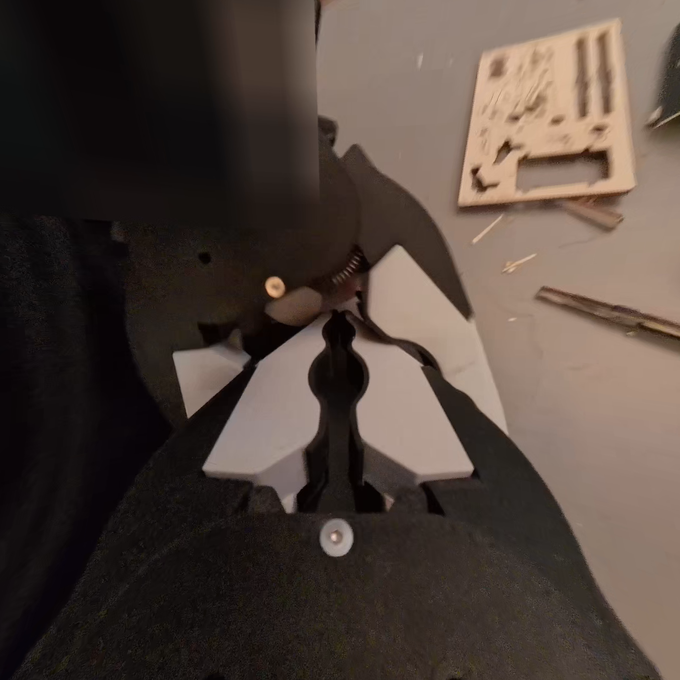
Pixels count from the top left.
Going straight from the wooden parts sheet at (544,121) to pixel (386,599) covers 28 cm.
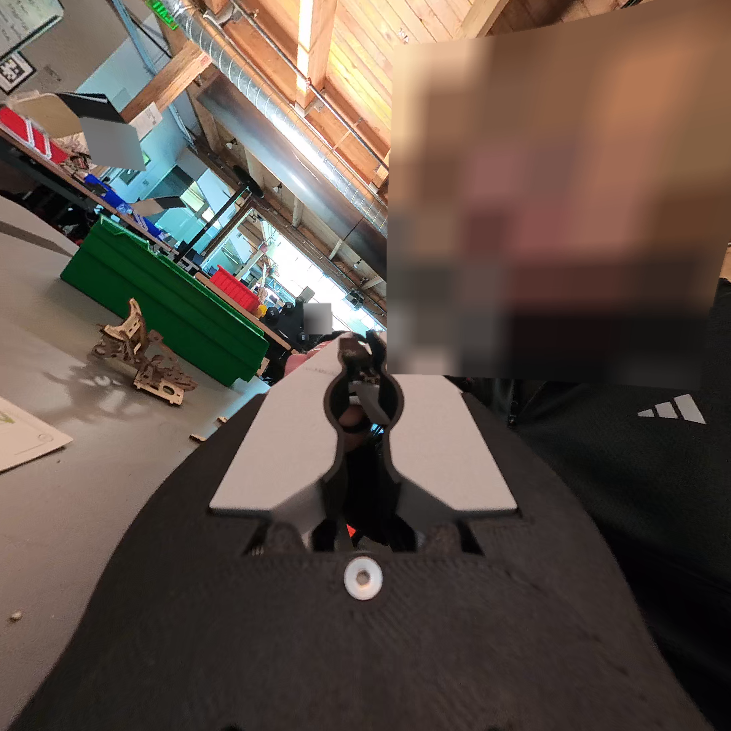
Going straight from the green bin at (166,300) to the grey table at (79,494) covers 37 cm.
